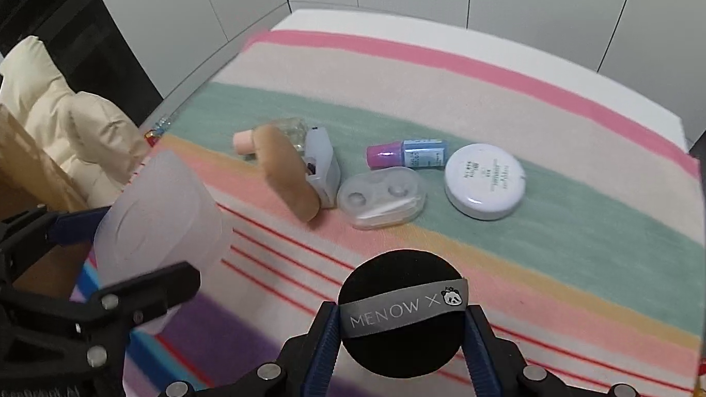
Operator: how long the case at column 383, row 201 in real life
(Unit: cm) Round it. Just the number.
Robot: 6
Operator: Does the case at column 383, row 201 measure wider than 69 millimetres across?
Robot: No
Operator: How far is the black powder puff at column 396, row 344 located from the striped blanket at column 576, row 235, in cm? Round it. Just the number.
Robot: 16
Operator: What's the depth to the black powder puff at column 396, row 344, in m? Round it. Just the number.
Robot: 0.11
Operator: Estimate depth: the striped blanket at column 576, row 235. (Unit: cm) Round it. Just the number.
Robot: 20
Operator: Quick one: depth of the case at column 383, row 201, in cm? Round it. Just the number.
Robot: 20
